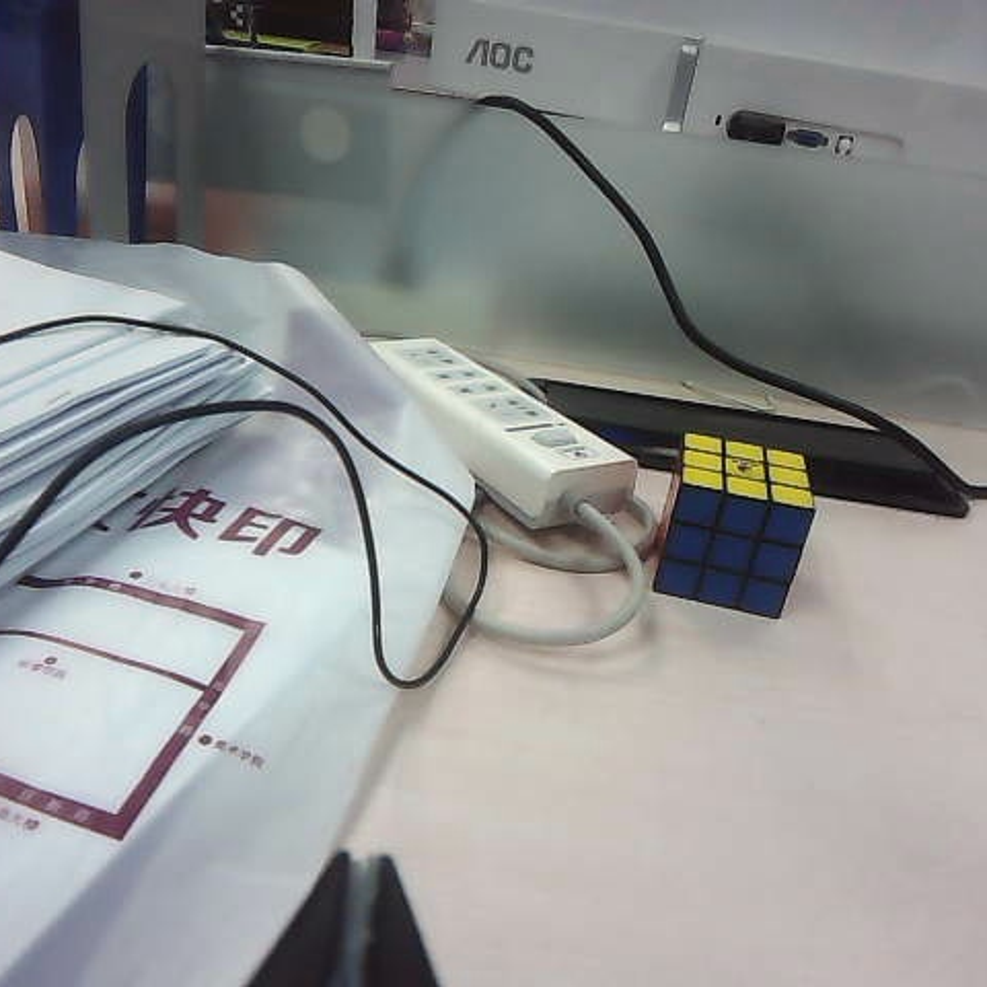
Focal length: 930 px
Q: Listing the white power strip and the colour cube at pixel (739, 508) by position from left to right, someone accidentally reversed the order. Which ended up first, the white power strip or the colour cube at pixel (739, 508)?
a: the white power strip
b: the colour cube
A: b: the colour cube
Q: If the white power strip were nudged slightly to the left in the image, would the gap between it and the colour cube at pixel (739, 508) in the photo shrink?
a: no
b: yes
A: a: no
